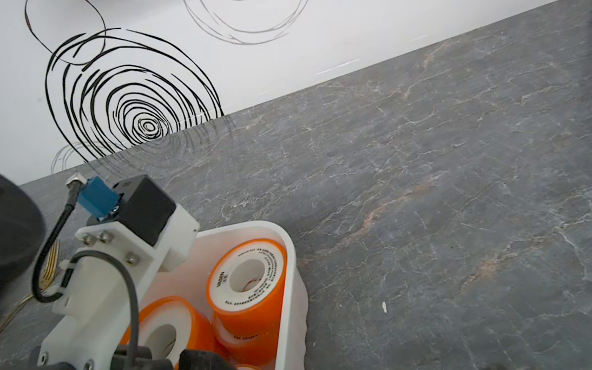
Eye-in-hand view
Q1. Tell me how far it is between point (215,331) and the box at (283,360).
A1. About 97 mm

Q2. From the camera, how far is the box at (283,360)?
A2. About 219 mm

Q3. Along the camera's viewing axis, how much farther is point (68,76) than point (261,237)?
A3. About 330 mm

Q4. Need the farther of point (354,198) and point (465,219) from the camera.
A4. Point (354,198)

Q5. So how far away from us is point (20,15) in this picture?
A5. About 592 mm

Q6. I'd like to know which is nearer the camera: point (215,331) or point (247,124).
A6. Point (215,331)

